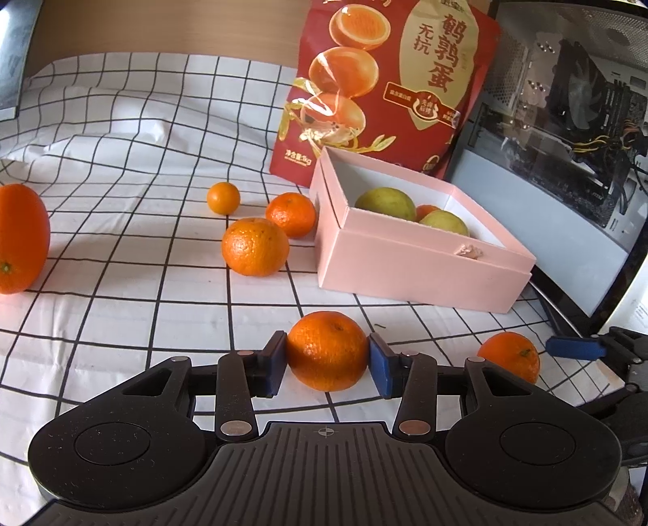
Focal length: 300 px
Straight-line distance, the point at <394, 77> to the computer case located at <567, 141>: 0.24m.
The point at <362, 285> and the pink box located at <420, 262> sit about 0.05m from each other.
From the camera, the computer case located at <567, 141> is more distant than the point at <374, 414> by 0.12m.
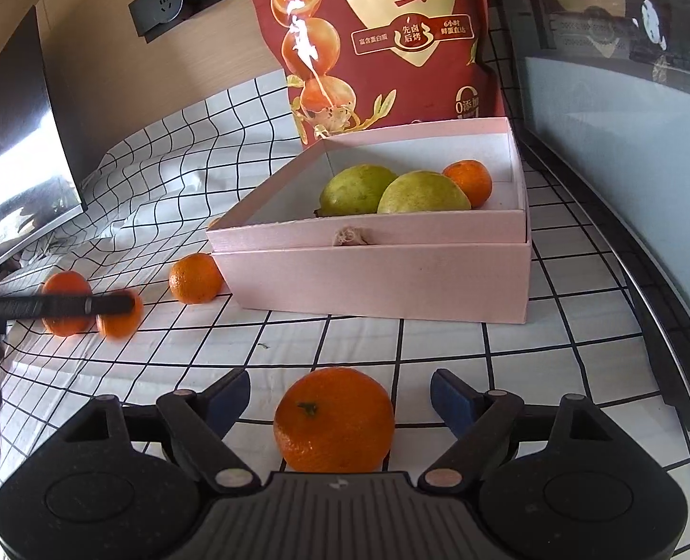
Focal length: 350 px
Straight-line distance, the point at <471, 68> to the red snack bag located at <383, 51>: 0.09m.
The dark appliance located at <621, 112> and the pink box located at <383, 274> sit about 0.17m from each other.
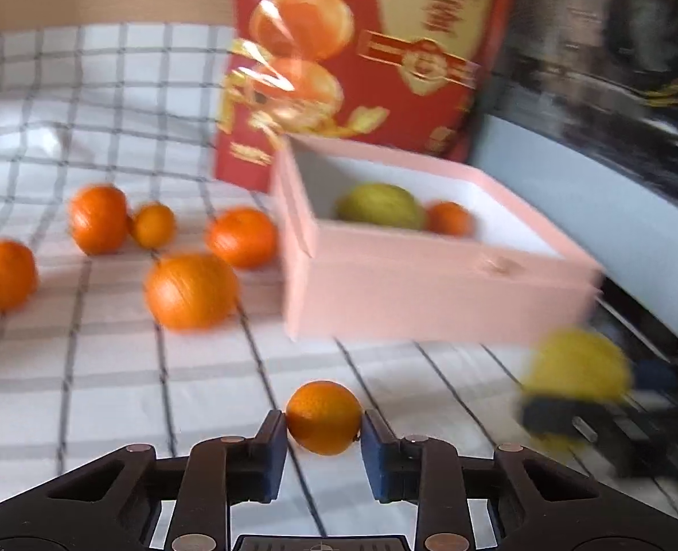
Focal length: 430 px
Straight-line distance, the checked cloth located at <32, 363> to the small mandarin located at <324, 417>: 0.15m.
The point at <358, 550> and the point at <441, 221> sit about 0.33m from each other.
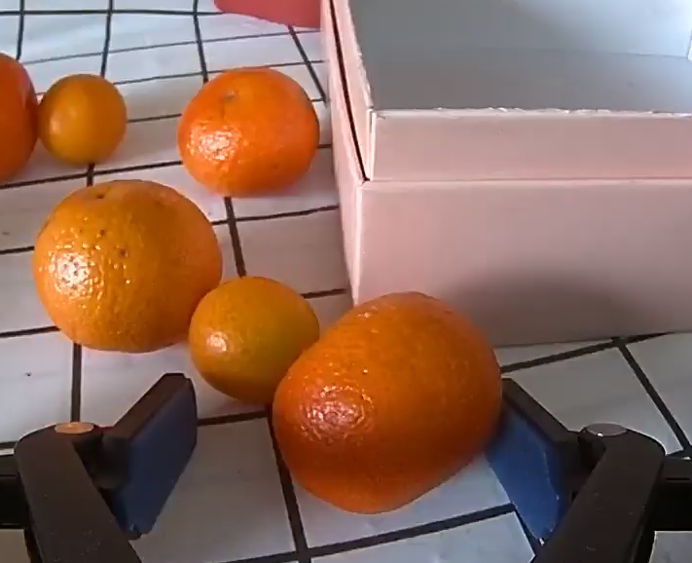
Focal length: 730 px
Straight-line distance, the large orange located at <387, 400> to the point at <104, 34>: 0.30m.
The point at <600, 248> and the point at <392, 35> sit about 0.19m from each other.
